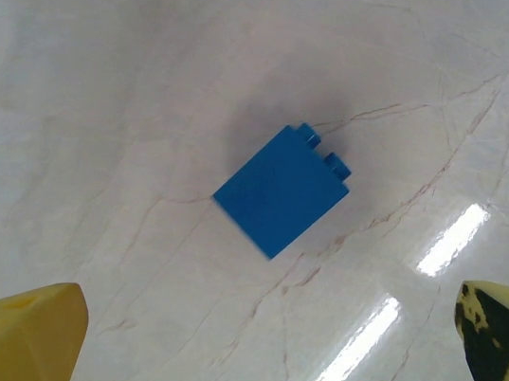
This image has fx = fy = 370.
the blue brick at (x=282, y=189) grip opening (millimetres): 38
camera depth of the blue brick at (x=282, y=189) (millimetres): 131
